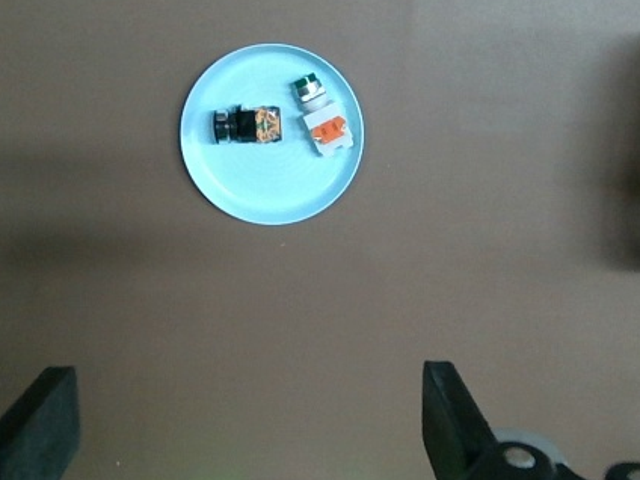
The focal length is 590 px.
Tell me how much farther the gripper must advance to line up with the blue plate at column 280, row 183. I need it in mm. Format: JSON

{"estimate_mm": 447}

